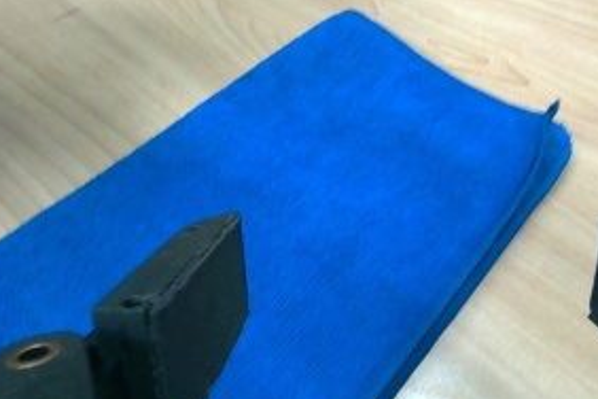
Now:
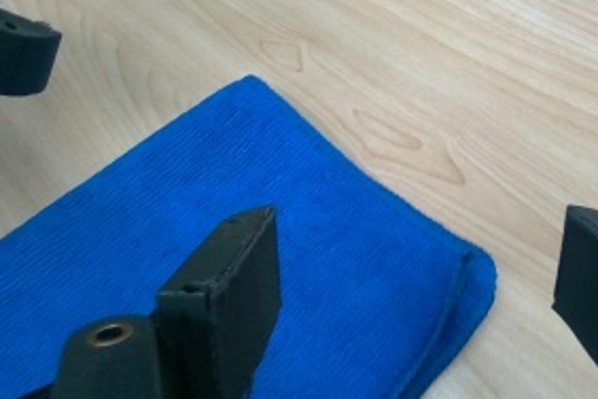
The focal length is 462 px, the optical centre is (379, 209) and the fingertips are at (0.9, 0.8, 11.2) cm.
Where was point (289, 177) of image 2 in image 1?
[390, 81]
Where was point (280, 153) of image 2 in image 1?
[381, 64]
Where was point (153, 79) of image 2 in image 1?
[255, 25]
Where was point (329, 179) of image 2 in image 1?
[424, 80]
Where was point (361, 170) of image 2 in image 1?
[448, 74]
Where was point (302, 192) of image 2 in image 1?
[403, 92]
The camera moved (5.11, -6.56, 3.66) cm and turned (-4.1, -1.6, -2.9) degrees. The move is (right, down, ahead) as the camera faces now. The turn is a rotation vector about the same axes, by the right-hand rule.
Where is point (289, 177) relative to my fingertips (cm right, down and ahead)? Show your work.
Same point in image 1: (390, 81)
Lens distortion: small
With the camera's turn undone = (390, 81) rotated by (4.1, 1.6, 2.9) degrees = (411, 46)
Parallax in y = 46 - 177 = -131 px
Pixels from centre = 46 - 209 = -163 px
Depth = (focal length · move down - pixels from centre · move ahead) / parallax = (462 · (-6.56) - (-163) · 3.66) / (-131) = (-3030.72 - (-596.58)) / (-131) = -2434.14 / (-131) = 18.6 cm
Right of the camera = (x - centre x) · depth / focal length = (289 - 379) · 18.6 / 462 = -3.6 cm
Down from the camera = (y - centre y) · depth / focal length = (177 - 209) · 18.6 / 462 = -1.3 cm
Offset = (right, down, depth) - fingertips = (-3.6, -1.3, 18.6) - (0.9, 0.8, 11.2) = (-4.5, -2.1, 7.4) cm
Between the fingers? no
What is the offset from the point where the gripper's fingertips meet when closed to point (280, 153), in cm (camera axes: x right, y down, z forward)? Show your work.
Same point in image 1: (381, 64)
Lens distortion: small
With the camera's turn undone = (381, 64) rotated by (4.1, 1.6, 2.9) degrees = (403, 27)
Parallax in y = 27 - 153 = -126 px
Pixels from centre = 27 - 209 = -182 px
Depth = (focal length · move down - pixels from centre · move ahead) / parallax = (462 · (-6.56) - (-182) · 3.66) / (-126) = (-3030.72 - (-666.12)) / (-126) = -2364.6 / (-126) = 18.8 cm
Right of the camera = (x - centre x) · depth / focal length = (280 - 379) · 18.8 / 462 = -4.0 cm
Down from the camera = (y - centre y) · depth / focal length = (153 - 209) · 18.8 / 462 = -2.3 cm
Offset = (right, down, depth) - fingertips = (-4.0, -2.3, 18.8) - (0.9, 0.8, 11.2) = (-4.9, -3.1, 7.6) cm
Between the fingers? no
